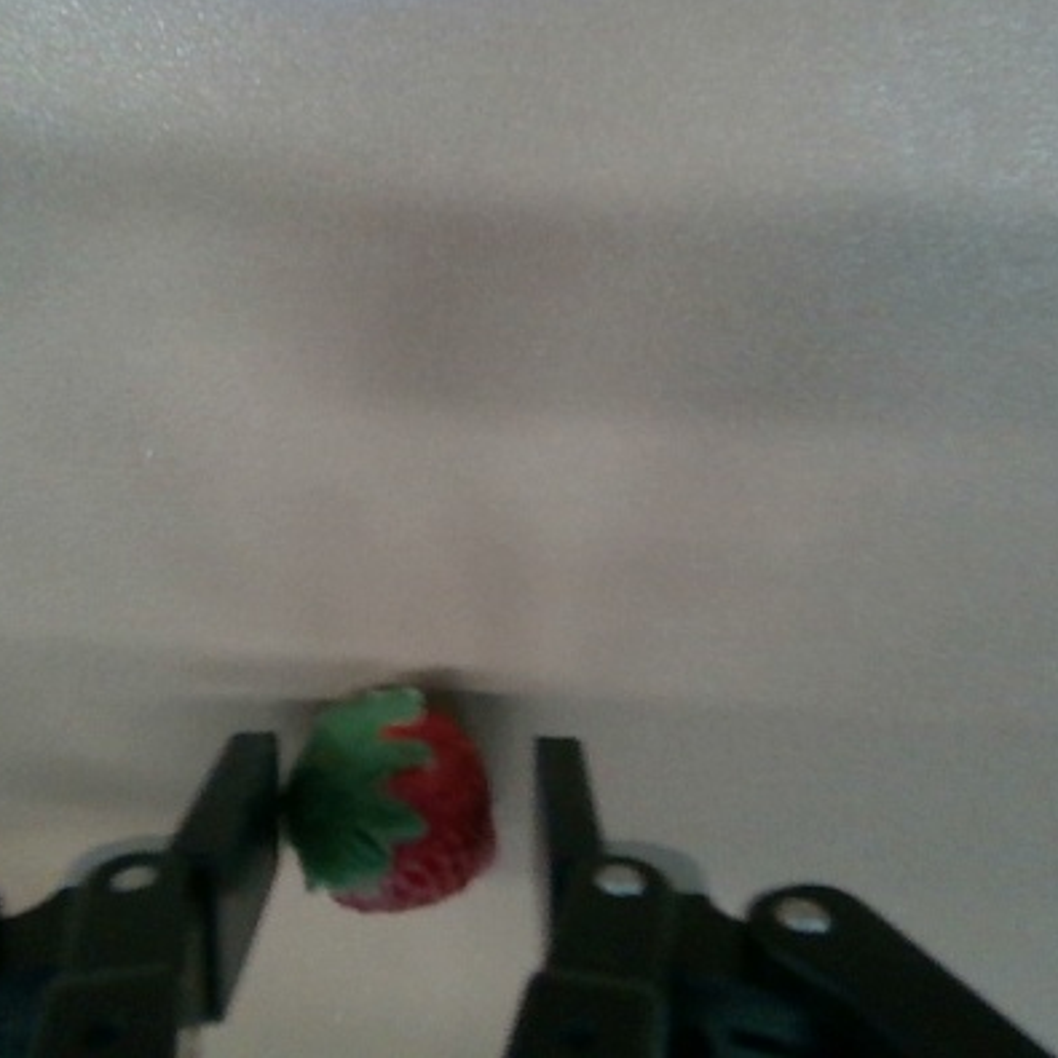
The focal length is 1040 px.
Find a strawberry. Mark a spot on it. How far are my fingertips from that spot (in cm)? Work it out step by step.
Where the fingertips would meet: pixel (412, 796), depth ~ 16.4 cm
Strawberry: pixel (387, 796), depth ~ 14.6 cm
Forward = object depth - fingertip depth = 14.6 - 16.4 = -1.8 cm
Right of the fingertips ~ -0.2 cm
Down from the fingertips ~ -0.7 cm
Total distance = sqrt(forward**2 + right**2 + down**2) = sqrt((-1.8)**2 + (-0.2)**2 + (-0.7)**2) = 1.9 cm
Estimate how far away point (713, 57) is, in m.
0.141
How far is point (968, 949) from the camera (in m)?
0.181
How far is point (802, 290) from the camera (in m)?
0.149
